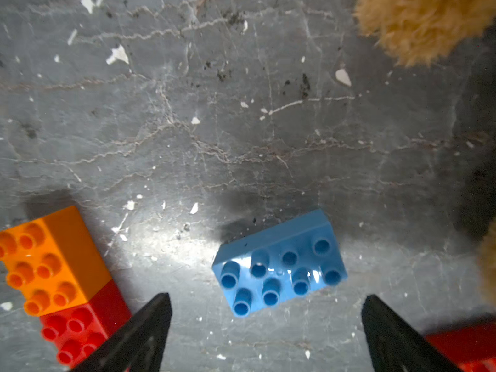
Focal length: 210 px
Q: If you pan a magnifier downward starting at the photo's top edge, which of the small orange lego brick located at (48,254) or the part-built block located at (77,328) does it pass over first?
A: The small orange lego brick
Q: To approach the small orange lego brick located at (48,254) from its side facing toward the gripper, should you come in from the left or right, in the camera's view?
A: Right
Q: From the wrist camera's view, which side of the part-built block located at (77,328) faces away from the gripper: right or left?
A: Left
Q: Making a two-panel strip of the blue lego brick located at (285,261) and the small orange lego brick located at (48,254) arranged as they are in the photo, which panel goes on the left, the blue lego brick located at (285,261) or the small orange lego brick located at (48,254)?
A: The small orange lego brick
Q: Looking from the camera, where would a wedge on the blue lego brick located at (285,261) stop it from drifting sideways into the part-built block located at (77,328), left or right?
A: Left
Q: Ranking the objects by how close they appear to the image's bottom edge, closest first, does the small orange lego brick located at (48,254) rank above the part-built block located at (77,328)?
A: No
